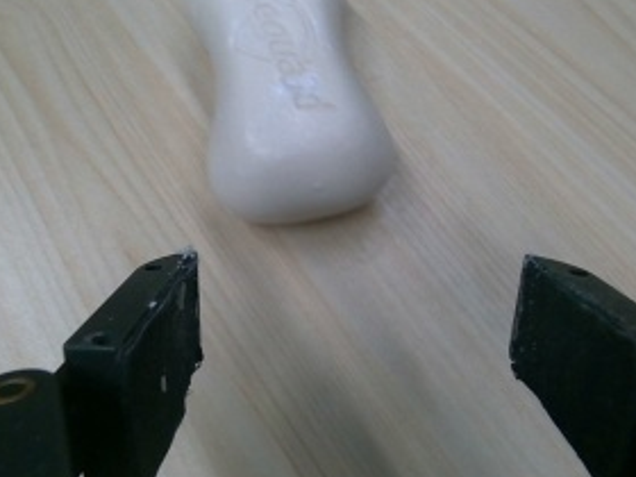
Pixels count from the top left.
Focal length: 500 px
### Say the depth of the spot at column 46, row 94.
roughly 160 mm

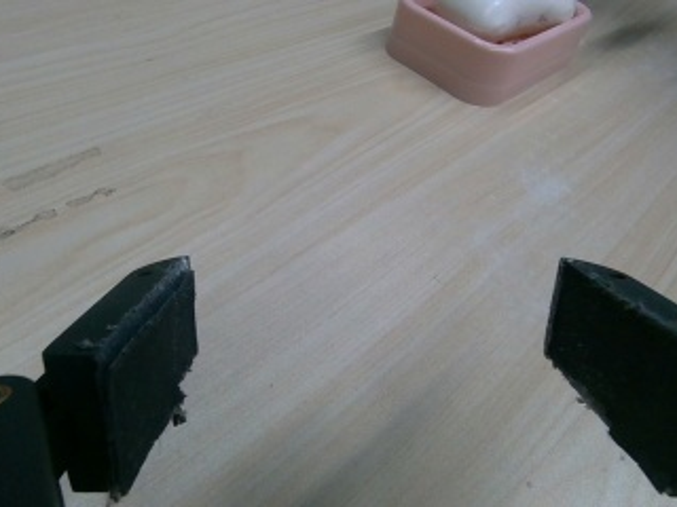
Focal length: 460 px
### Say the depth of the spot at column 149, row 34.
roughly 268 mm

